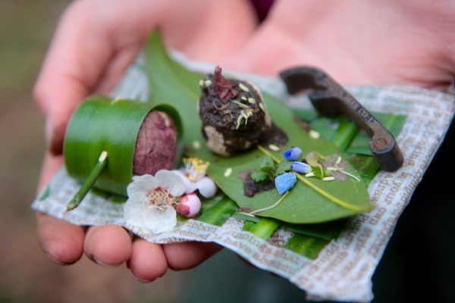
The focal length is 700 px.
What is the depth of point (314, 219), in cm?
22.9
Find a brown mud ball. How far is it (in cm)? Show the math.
Location: (231, 114)
Edges: (214, 70), (246, 149)
Span in pixels = √((246 − 214)² + (149 − 70)²) = 85 px
Physical span ≈ 3.2 cm
Distance from the camera = focal length × physical span ÷ span in pixels = 700 × 3.2 ÷ 85 = 26.4 cm
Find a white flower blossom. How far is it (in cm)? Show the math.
Location: (153, 201)
Edges: (139, 226), (170, 171)
Span in pixels = √((170 − 139)² + (226 − 171)²) = 63 px
Physical span ≈ 2.3 cm
Distance from the camera = focal length × physical span ÷ span in pixels = 700 × 2.3 ÷ 63 = 25.6 cm
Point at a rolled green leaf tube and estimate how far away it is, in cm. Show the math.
Location: (120, 141)
Edges: (64, 148), (180, 132)
Span in pixels = √((180 − 64)² + (148 − 132)²) = 117 px
Physical span ≈ 4.5 cm
Distance from the camera = focal length × physical span ÷ span in pixels = 700 × 4.5 ÷ 117 = 26.9 cm
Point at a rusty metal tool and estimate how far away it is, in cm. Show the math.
Location: (346, 106)
Edges: (290, 68), (403, 160)
Span in pixels = √((403 − 290)² + (160 − 68)²) = 146 px
Physical span ≈ 5.8 cm
Distance from the camera = focal length × physical span ÷ span in pixels = 700 × 5.8 ÷ 146 = 27.8 cm
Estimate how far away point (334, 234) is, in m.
0.232
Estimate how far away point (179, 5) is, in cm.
36.8
